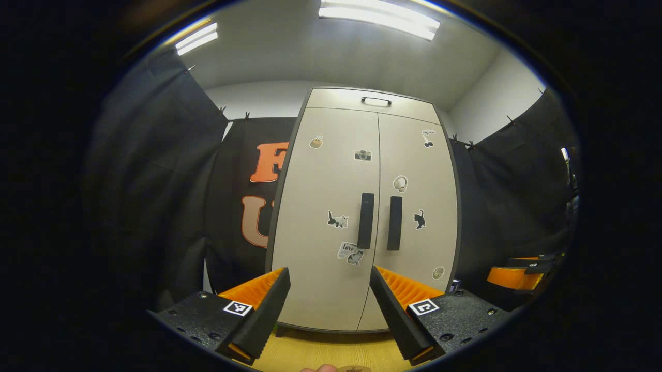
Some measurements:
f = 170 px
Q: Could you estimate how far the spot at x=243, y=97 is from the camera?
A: 160.5 cm, roughly.
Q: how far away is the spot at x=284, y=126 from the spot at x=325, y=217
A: Estimated: 92.7 cm.
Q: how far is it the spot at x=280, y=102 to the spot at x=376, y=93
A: Straight line: 144.8 cm.
